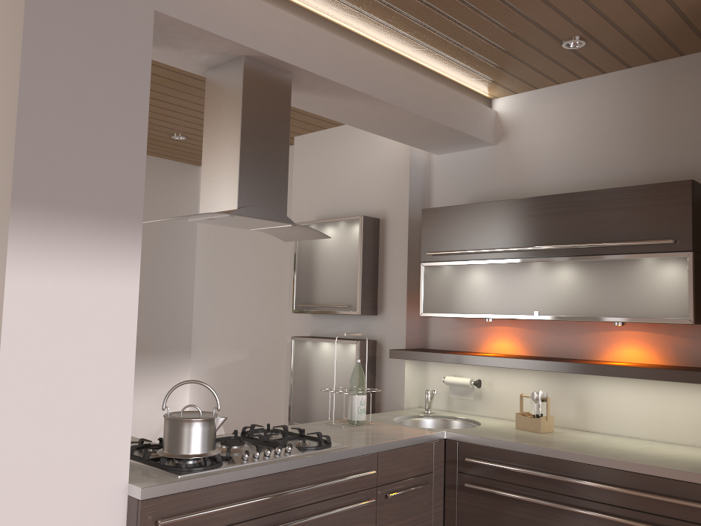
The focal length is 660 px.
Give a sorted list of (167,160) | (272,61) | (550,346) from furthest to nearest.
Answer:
(167,160) → (550,346) → (272,61)

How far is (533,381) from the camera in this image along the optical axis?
347 cm

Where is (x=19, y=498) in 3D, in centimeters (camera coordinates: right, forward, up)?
(-91, 183, -65)

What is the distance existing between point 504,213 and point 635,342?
0.87m

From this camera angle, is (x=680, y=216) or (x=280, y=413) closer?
(x=680, y=216)

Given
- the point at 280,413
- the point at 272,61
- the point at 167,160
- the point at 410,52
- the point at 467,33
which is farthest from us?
the point at 167,160

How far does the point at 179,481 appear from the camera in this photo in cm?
211

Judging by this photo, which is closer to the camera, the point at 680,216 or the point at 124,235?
the point at 124,235

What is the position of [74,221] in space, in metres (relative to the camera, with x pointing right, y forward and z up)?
(-0.82, 1.97, 0.12)

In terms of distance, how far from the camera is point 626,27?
9.21 feet

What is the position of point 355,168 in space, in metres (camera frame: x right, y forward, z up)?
(0.03, 4.28, 0.61)

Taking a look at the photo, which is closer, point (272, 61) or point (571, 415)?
point (272, 61)

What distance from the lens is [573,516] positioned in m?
2.71

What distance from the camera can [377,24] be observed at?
9.36 ft

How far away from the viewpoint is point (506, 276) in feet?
10.8

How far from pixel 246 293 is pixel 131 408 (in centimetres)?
312

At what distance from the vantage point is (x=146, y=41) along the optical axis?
2161mm

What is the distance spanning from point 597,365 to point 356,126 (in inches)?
65.7

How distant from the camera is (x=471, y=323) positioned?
3.76m

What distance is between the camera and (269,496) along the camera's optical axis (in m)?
2.33

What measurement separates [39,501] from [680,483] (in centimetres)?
218

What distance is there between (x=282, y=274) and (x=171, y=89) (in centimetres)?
164

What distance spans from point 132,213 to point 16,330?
493 mm
